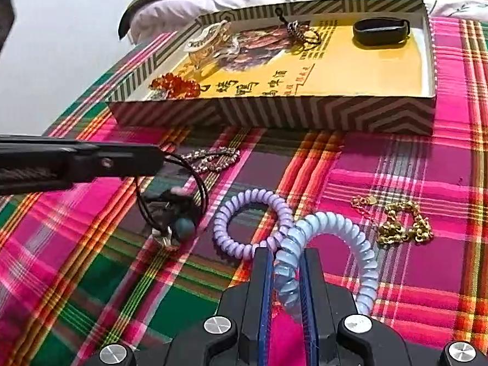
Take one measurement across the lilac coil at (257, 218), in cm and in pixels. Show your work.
Physical size ~ 5.0 cm
Endpoints: (224, 252), (280, 196)
Size in the image = sqrt((280 - 224)**2 + (252 - 196)**2) = 79 px
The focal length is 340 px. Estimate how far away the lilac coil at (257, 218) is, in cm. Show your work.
Depth = focal length * physical size / size in the image = 340 * 5.0 / 79 = 21.5 cm
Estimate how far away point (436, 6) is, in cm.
53.9
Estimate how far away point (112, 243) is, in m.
0.230
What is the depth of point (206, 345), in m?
0.068
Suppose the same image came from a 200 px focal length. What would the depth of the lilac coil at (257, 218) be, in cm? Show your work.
Depth = focal length * physical size / size in the image = 200 * 5.0 / 79 = 12.7 cm
